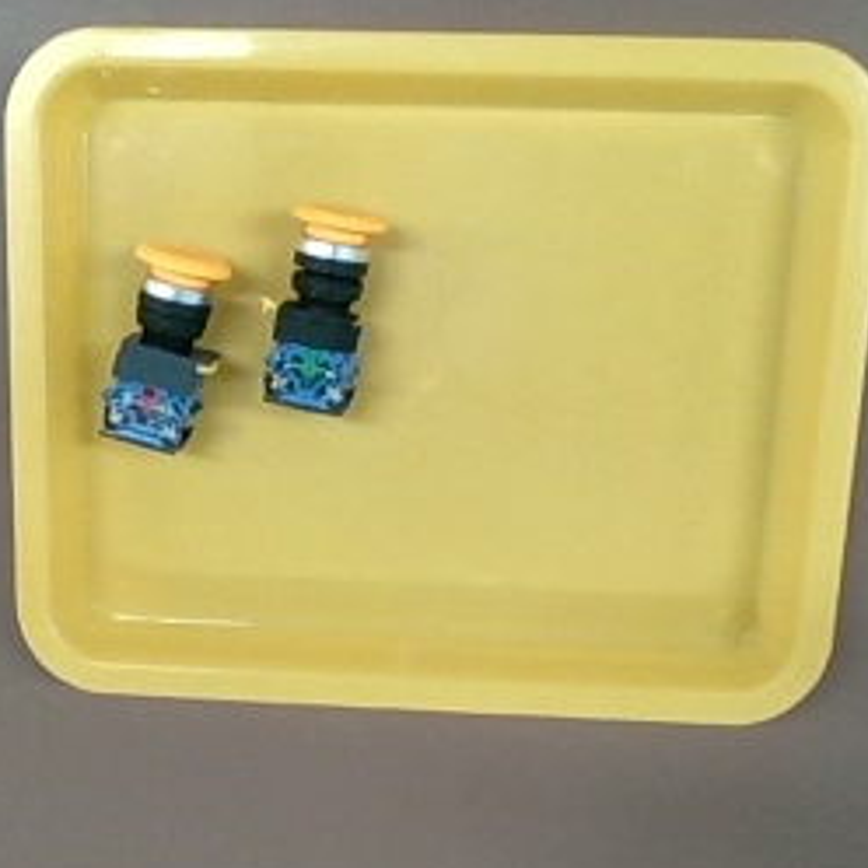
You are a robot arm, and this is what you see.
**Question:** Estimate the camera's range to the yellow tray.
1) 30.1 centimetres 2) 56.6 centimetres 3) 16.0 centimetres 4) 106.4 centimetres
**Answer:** 2

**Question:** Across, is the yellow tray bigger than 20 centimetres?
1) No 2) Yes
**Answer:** 2

